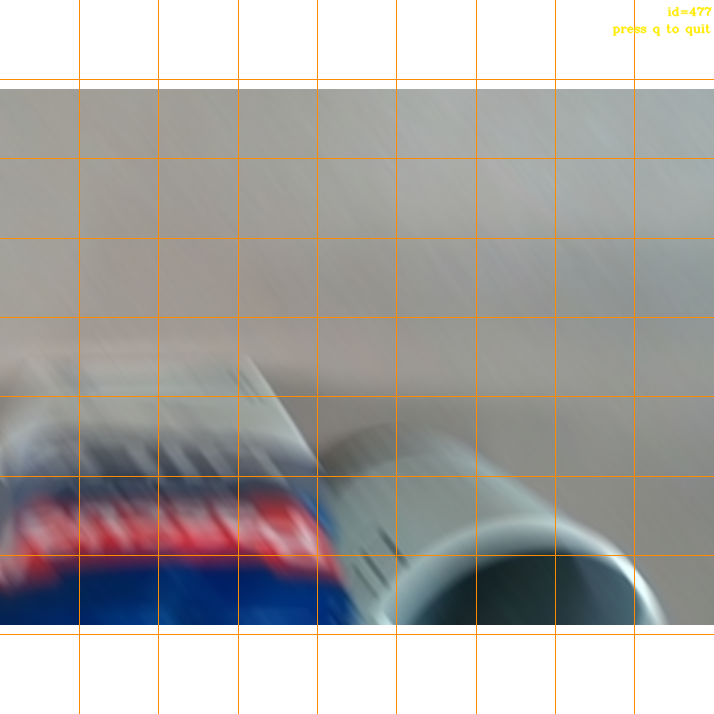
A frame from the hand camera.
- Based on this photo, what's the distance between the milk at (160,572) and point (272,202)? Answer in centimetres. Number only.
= 18.0
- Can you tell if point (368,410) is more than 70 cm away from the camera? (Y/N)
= N.
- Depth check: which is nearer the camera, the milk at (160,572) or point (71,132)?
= milk at (160,572)
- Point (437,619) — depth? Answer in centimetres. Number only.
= 32.0
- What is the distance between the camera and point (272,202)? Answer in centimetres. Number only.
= 29.1
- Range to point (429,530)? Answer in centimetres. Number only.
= 23.5
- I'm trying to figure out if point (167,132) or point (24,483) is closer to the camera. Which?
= point (24,483)
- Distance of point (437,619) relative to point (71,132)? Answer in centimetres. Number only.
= 20.3
